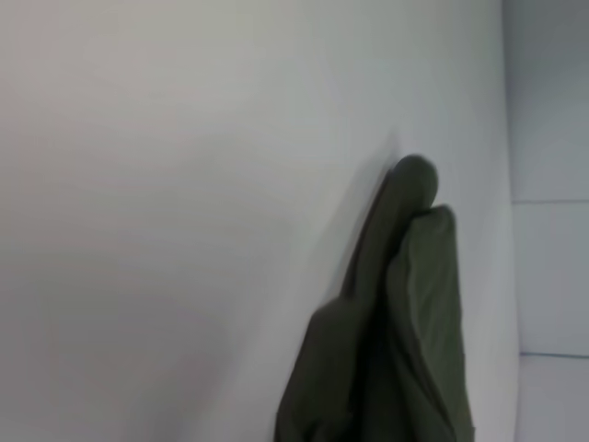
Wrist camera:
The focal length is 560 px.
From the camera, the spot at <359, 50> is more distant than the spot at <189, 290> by 11.5 cm.
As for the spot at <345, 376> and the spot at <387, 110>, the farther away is the spot at <387, 110>.
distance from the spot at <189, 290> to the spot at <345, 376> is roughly 9.2 cm
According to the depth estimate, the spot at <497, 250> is 79.5 cm from the camera.
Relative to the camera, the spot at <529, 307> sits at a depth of 112.1 cm.
